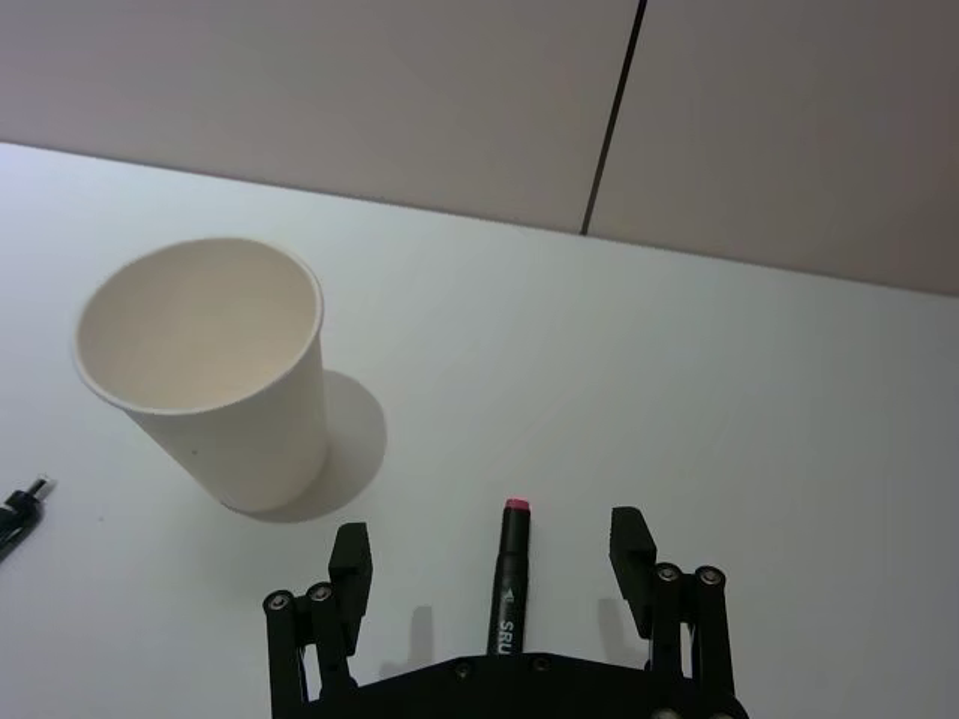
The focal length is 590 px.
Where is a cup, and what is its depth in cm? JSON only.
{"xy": [198, 340], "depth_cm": 26.6}
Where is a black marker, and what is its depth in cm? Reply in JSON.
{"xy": [507, 614], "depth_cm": 26.0}
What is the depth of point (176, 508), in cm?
30.2
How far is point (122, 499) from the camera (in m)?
0.303
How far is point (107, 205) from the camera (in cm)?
41.8
